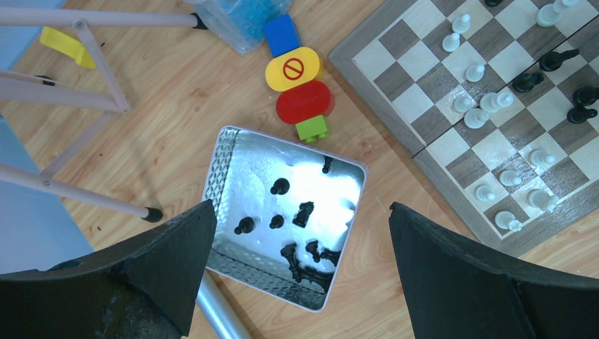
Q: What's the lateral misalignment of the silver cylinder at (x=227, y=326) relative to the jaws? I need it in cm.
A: Left by 9.6 cm
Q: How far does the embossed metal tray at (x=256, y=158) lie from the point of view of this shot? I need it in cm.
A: About 38.4 cm
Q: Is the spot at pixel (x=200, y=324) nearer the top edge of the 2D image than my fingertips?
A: No
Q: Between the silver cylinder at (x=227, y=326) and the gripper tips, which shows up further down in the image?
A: The silver cylinder at (x=227, y=326)
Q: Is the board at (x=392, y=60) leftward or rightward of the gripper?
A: Right
